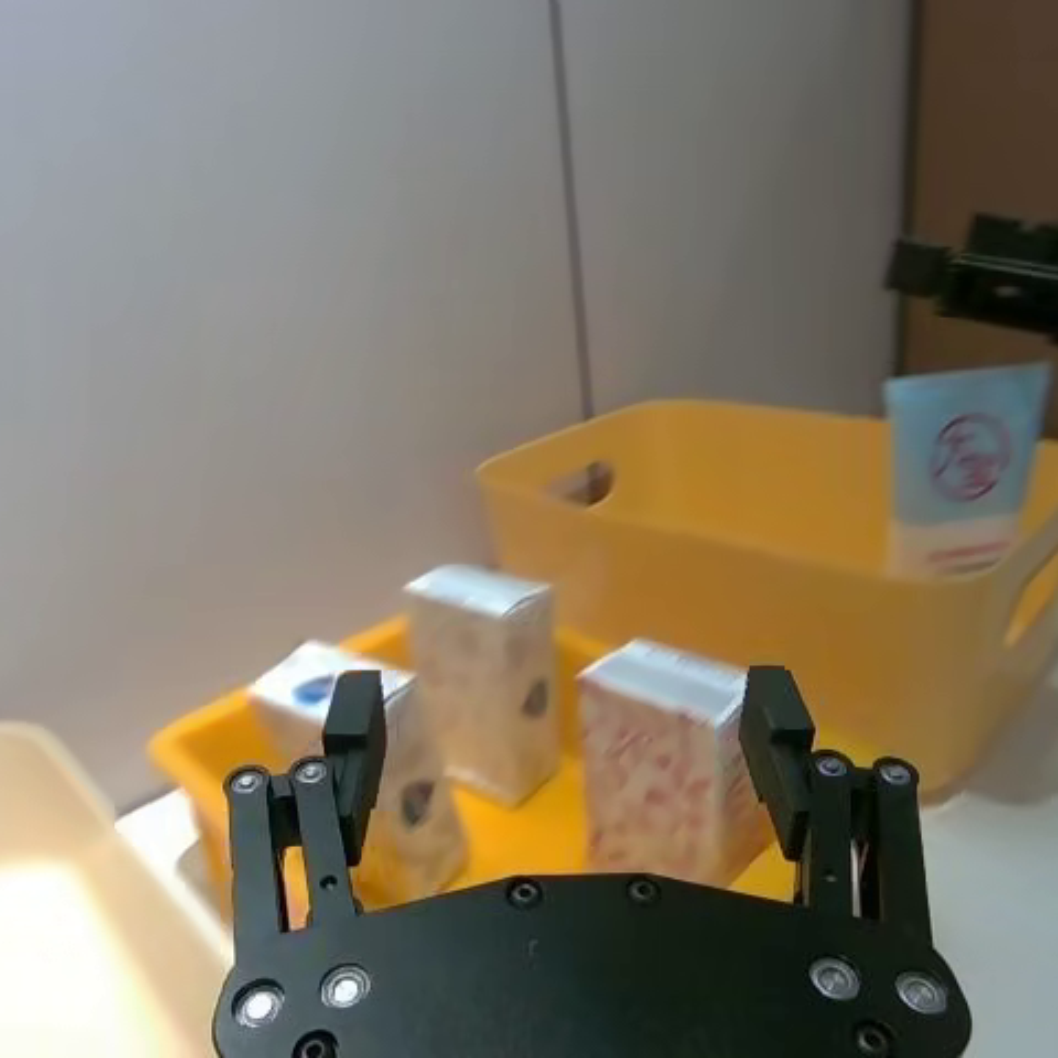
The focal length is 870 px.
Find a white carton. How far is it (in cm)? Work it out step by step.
Position in the image: (481, 622)
Edge pixels: (478, 570), (488, 794)
Apparent size = √((488 - 478)² + (794 - 570)²) = 224 px
Real size ≈ 10.7 cm
Depth = focal length × real size / apparent size = 870 × 10.7 / 224 = 41.6 cm
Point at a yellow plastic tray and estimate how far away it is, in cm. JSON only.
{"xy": [541, 836], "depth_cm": 38.5}
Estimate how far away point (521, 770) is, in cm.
39.9
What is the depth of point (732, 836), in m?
0.303
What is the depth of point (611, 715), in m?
0.314
